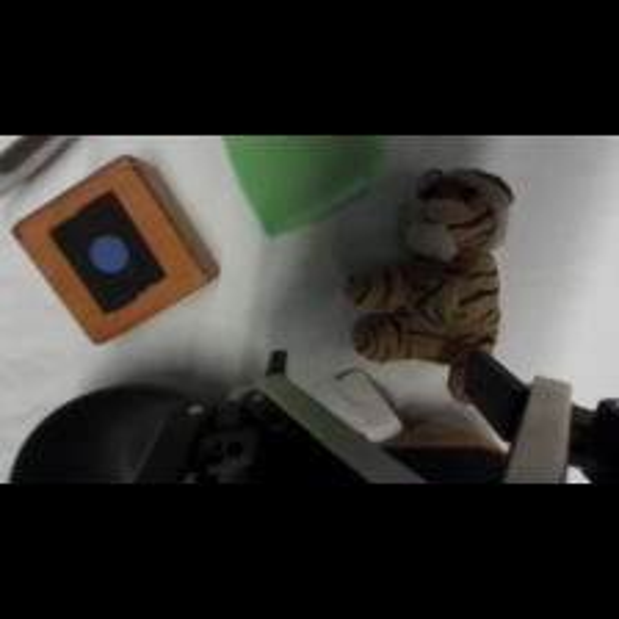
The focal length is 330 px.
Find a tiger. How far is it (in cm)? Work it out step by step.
Position in the image: (440, 305)
Endpoints: (399, 361), (486, 176)
Apparent size = √((486 − 399)² + (361 − 176)²) = 204 px
True size ≈ 12.6 cm
Depth = focal length × true size / apparent size = 330 × 12.6 / 204 = 20.4 cm
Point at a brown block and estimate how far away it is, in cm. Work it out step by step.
Position in the image: (169, 261)
Endpoints: (76, 186), (156, 312)
Apparent size = √((156 − 76)² + (312 − 186)²) = 149 px
True size ≈ 8.7 cm
Depth = focal length × true size / apparent size = 330 × 8.7 / 149 = 19.3 cm
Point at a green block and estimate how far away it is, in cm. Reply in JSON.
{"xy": [288, 183], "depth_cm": 20.6}
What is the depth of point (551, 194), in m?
0.240
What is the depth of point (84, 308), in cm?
21.3
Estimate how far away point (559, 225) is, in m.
0.245
